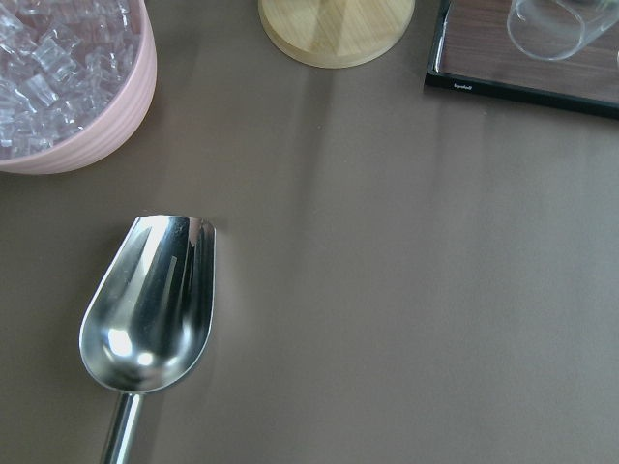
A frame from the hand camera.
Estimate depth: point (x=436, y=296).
35.2 centimetres.

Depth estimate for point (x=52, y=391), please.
35.0 centimetres.

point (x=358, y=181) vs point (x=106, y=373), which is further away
Point (x=358, y=181).

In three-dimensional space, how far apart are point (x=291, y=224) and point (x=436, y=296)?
13.0 centimetres.

